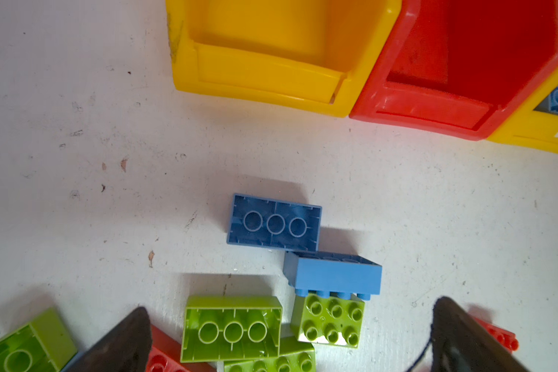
### Suppose the blue brick at (267, 223) was accidentally set down in the green brick at (28, 357)'s spot. To return it, should it go right or left in this view?
A: right
B: left
A: right

### Say the green brick at (28, 357) is blown leftward. Does it drift toward the middle or the edge of the image?
A: the middle
B: the edge
B: the edge

